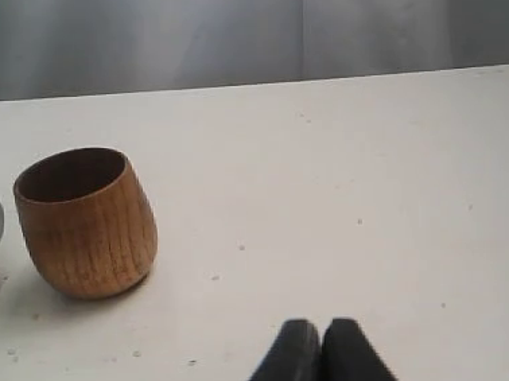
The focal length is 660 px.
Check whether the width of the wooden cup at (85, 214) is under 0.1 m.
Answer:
Yep.
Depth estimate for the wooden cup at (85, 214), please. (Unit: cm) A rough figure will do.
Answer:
37
